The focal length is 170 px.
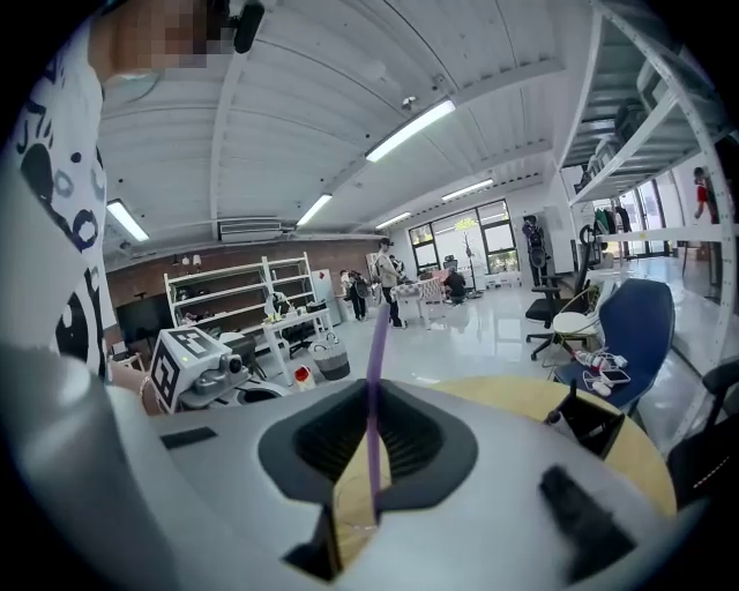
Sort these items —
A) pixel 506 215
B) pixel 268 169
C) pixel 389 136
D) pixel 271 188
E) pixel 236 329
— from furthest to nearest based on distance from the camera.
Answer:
1. pixel 506 215
2. pixel 236 329
3. pixel 271 188
4. pixel 268 169
5. pixel 389 136

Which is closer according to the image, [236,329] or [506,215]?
[236,329]

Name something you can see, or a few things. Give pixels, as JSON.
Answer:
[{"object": "thin purple plastic straw", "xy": [374, 358]}]

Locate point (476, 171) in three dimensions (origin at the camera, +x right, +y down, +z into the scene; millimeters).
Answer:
(2154, -2557, 2831)

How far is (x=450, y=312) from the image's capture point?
11.799 ft

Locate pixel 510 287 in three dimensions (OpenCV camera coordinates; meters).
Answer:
(3.919, -0.218, 4.159)

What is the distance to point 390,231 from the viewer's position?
18.307ft

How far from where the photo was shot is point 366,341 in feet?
10.319

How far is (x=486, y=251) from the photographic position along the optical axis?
464.0 cm

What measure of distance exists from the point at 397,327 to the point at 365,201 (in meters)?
3.069

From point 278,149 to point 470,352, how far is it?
139.24 inches

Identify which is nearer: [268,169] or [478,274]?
[268,169]

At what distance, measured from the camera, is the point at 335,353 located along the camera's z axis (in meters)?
1.926

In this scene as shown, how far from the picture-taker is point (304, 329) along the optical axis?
2.923 meters

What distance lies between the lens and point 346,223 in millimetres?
4859

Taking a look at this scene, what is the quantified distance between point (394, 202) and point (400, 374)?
4.194m

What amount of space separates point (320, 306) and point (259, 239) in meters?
2.869

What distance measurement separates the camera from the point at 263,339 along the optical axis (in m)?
3.524
